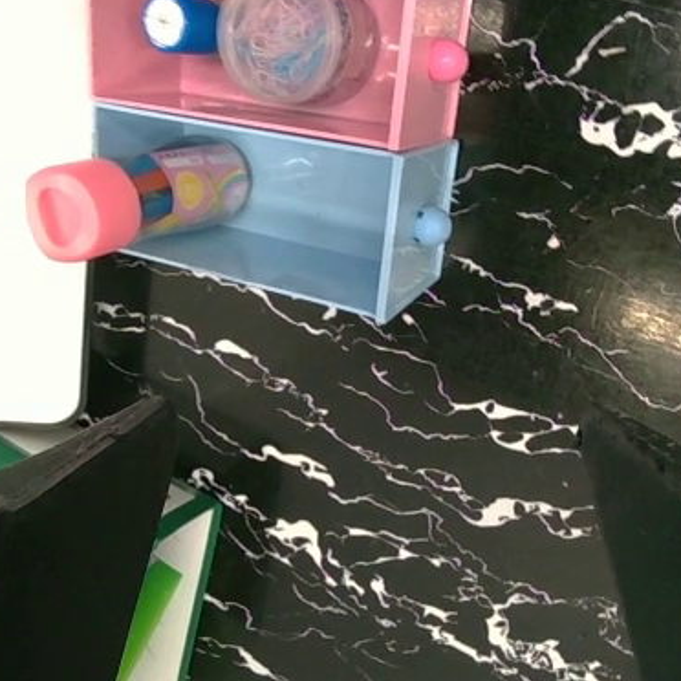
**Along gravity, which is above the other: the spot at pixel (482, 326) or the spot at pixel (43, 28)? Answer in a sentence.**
The spot at pixel (43, 28) is higher.

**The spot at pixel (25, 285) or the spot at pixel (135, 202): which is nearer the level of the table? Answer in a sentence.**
The spot at pixel (25, 285) is lower.

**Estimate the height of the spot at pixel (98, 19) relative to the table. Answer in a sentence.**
It's 2.7 in up.

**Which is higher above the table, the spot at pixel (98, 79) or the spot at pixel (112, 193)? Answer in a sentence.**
It's the spot at pixel (112, 193).

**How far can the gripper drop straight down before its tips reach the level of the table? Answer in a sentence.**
The drop is 9.0 in.

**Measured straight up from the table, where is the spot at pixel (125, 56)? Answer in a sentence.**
Its height is 2.0 in.

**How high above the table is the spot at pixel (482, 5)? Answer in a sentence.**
Its height is 0.0 in.

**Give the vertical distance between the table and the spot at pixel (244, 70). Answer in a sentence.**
It's 2.2 in up.

